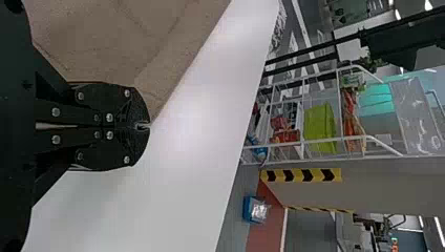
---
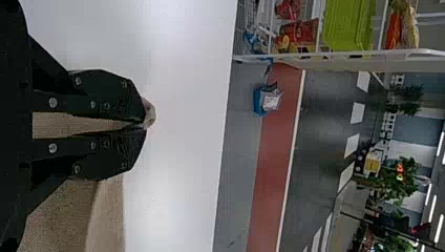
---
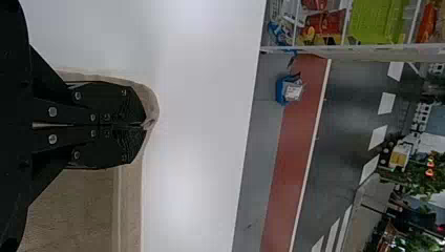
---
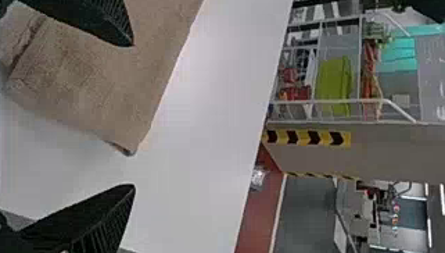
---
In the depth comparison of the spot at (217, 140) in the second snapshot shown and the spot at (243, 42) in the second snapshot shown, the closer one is the spot at (217, 140) in the second snapshot shown.
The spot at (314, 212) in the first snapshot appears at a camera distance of 4.2 meters.
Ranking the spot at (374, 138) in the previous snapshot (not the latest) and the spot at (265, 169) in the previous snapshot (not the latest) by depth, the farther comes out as the spot at (374, 138) in the previous snapshot (not the latest).
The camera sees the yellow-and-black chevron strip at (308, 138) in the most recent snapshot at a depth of 2.5 meters.
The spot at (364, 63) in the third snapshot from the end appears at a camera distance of 1.9 meters.
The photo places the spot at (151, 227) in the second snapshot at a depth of 0.3 meters.
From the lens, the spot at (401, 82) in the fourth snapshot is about 2.4 meters away.
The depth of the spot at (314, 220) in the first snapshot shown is 4.1 meters.
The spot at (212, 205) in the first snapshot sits 0.5 meters from the camera.
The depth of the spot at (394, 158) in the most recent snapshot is 2.4 meters.
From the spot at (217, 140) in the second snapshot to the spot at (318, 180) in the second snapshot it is 4.5 meters.
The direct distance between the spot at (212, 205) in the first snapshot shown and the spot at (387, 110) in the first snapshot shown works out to 2.4 meters.
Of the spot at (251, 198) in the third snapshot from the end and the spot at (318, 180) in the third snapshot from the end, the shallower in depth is the spot at (251, 198) in the third snapshot from the end.
